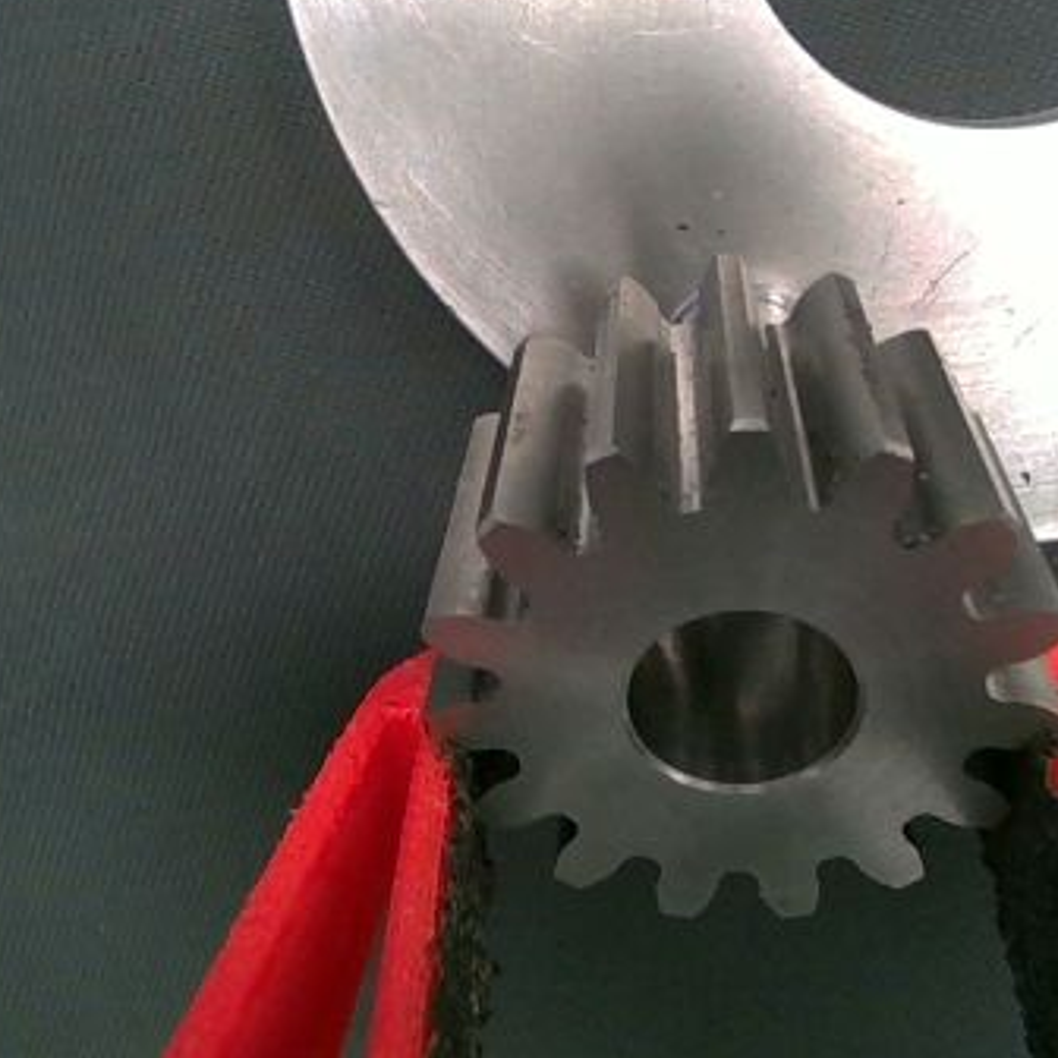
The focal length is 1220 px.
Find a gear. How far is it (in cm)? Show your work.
Position in the image: (744, 719)
Opposite edges: (458, 736), (996, 467)
Apparent span = sqrt((996 - 458)**2 + (736 - 467)**2) = 602 px
Physical span ~ 3.9 cm
Depth = focal length * physical span / apparent span = 1220 * 3.9 / 602 = 7.9 cm
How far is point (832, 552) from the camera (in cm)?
7.3
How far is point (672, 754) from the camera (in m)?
0.08
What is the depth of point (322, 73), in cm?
11.9
